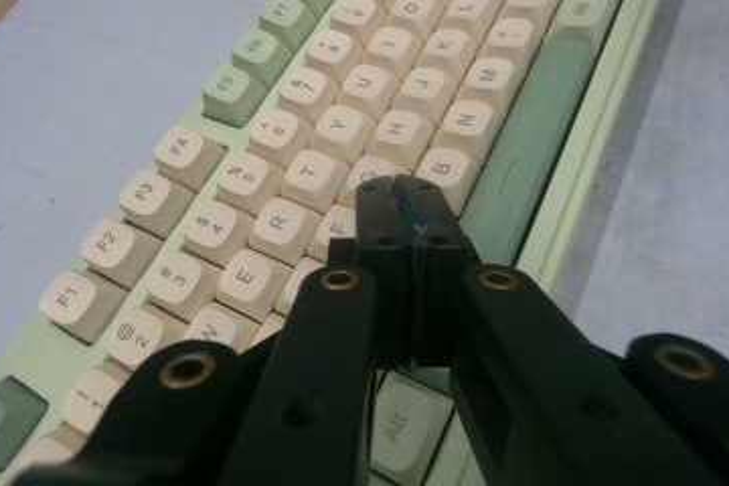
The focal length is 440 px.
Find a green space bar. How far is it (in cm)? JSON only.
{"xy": [521, 163], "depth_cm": 12.4}
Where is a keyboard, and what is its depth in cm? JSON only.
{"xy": [454, 92], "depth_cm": 14.5}
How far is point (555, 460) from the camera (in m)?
0.050
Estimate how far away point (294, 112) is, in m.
0.148
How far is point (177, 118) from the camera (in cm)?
21.2
